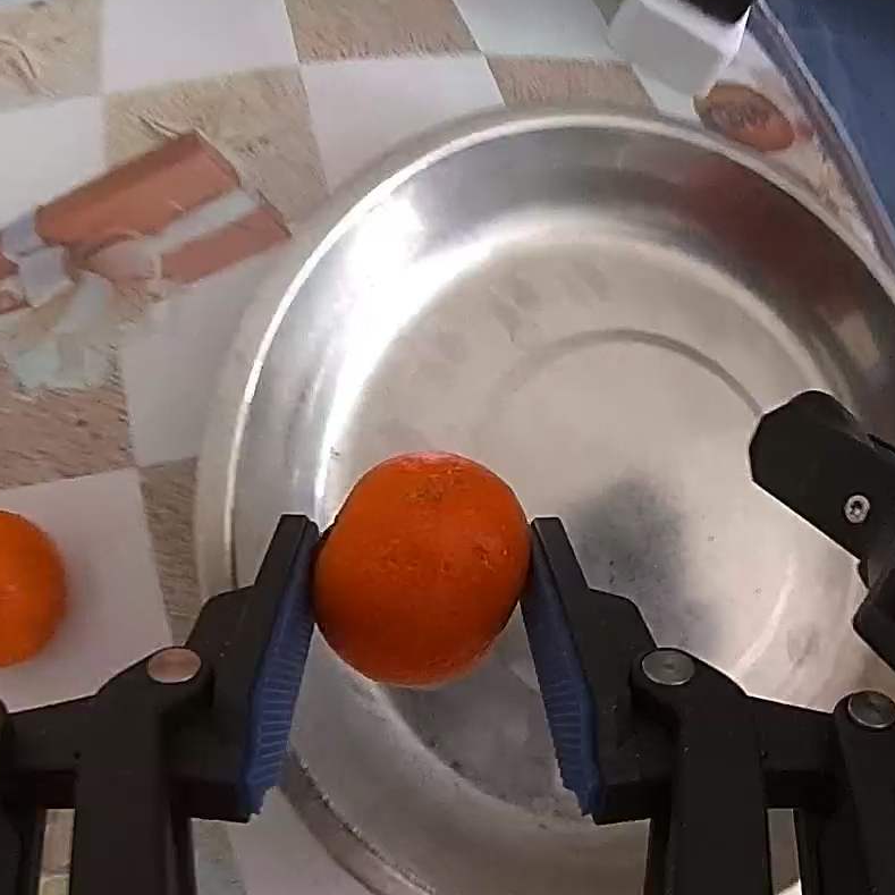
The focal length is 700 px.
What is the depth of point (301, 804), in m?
0.116
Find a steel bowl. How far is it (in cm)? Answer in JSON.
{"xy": [626, 231], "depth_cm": 21.2}
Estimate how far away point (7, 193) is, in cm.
18.3
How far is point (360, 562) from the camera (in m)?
0.102
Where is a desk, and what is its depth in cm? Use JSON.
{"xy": [196, 30], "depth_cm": 21.7}
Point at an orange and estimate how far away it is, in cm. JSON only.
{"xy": [420, 567], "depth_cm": 10.1}
